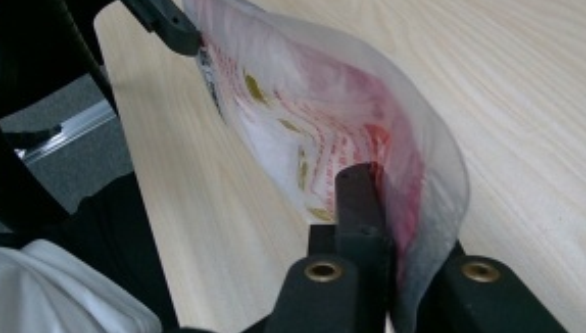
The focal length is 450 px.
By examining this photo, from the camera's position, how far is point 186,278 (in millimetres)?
319

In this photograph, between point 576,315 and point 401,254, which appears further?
point 576,315

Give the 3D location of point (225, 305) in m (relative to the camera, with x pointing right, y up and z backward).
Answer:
(-0.044, -0.092, -0.299)

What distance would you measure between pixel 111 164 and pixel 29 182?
0.755 metres

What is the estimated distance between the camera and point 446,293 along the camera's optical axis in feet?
0.222

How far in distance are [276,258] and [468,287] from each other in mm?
246

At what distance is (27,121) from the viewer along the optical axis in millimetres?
1485

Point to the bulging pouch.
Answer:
[313,121]

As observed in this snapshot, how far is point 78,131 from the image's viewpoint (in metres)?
1.380

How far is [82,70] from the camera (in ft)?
4.404

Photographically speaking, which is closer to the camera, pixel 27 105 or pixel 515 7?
pixel 515 7

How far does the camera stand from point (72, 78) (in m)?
1.348

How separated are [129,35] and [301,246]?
333 mm

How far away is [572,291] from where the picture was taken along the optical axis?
0.231m

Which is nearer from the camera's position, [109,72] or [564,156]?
[564,156]

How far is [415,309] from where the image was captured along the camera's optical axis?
7.5 cm

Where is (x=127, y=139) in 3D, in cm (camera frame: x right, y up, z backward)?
(-14.7, 2.4, -41.4)

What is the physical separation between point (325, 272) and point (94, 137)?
56.00 inches
